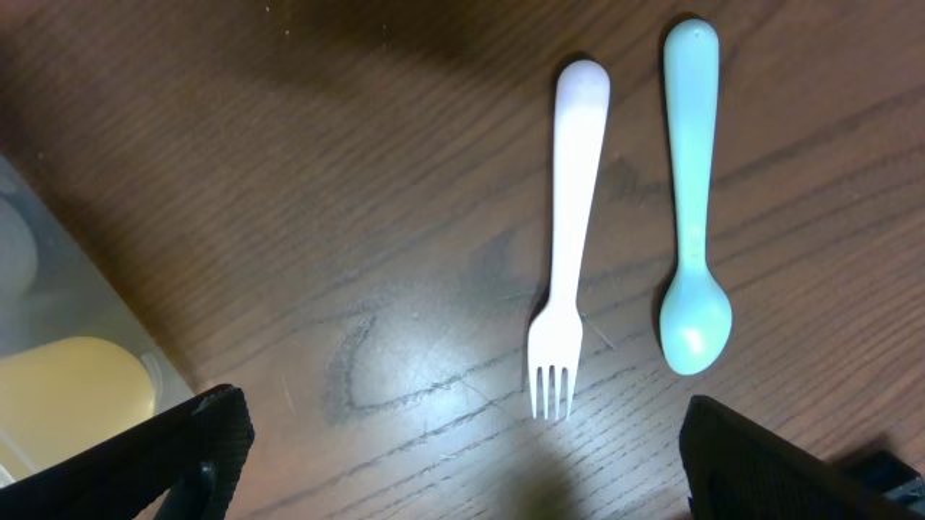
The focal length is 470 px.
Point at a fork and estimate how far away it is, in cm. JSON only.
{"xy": [583, 87], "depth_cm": 18.9}
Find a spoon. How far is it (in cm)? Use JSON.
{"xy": [695, 319], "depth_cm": 21.1}
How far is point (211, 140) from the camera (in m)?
0.200
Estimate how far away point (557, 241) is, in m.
0.206
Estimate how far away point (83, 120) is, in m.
0.197
